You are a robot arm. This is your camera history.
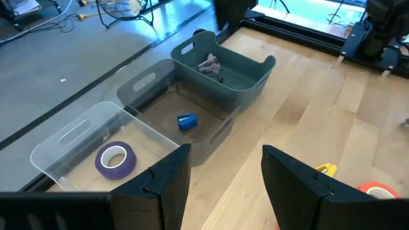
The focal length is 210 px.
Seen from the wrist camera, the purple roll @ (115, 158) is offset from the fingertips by 6.8in to the left.
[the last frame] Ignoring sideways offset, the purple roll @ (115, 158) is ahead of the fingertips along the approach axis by 8.8in.
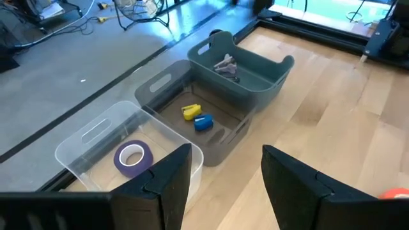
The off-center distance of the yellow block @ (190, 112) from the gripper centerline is 1.7in to the left.
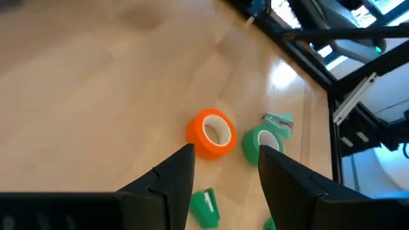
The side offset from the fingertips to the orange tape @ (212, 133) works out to 0.1in to the left.
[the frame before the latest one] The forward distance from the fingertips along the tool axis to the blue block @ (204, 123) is 11.0in.
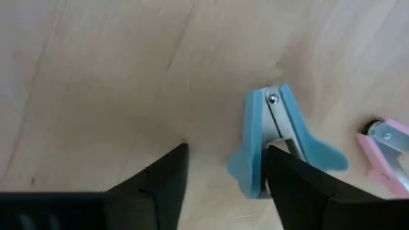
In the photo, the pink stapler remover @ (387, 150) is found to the right of the gripper.
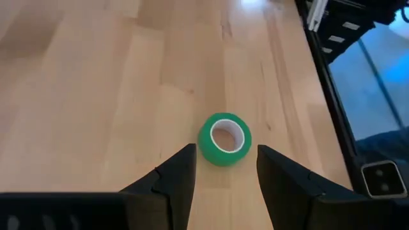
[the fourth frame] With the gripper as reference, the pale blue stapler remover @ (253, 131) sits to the right.
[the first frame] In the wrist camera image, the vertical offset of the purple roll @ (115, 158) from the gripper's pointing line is 5.5in down.
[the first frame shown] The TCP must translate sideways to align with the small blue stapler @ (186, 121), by 1.9in to the left.
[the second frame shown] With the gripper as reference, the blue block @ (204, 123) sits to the left.
